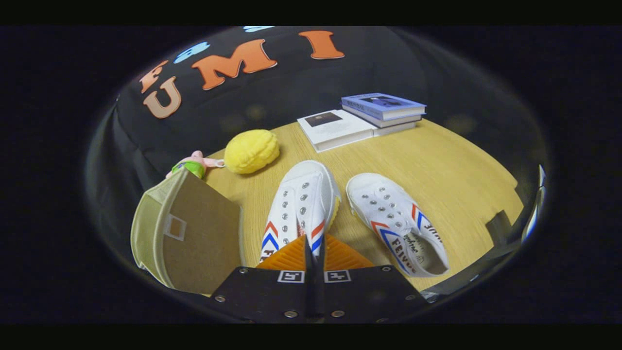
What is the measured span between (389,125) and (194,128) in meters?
0.822

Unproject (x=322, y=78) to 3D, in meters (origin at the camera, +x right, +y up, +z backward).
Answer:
(0.029, 0.508, -0.554)

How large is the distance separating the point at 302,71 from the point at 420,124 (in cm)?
52.0

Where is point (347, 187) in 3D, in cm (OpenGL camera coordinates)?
(5.0, -1.2, -24.7)

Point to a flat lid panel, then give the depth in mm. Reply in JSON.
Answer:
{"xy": [187, 233], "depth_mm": 142}

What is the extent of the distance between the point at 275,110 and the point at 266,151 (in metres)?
0.394

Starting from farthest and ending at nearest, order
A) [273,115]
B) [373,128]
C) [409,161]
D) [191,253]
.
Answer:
1. [273,115]
2. [373,128]
3. [409,161]
4. [191,253]

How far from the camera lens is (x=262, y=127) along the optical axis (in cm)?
67.2

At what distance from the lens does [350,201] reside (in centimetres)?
23.1

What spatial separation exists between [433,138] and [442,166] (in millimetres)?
147

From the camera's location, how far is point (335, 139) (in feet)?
1.275

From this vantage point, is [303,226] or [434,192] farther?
[434,192]

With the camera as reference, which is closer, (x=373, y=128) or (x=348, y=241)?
(x=348, y=241)

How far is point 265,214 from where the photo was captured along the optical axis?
0.936 ft

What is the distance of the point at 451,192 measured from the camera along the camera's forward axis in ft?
0.714

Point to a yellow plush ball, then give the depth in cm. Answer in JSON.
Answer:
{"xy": [251, 150], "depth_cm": 34.0}

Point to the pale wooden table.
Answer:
[452, 161]

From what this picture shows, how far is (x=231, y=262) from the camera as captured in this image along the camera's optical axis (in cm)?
19.2

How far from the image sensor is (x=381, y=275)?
6.5 cm

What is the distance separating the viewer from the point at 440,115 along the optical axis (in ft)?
2.095
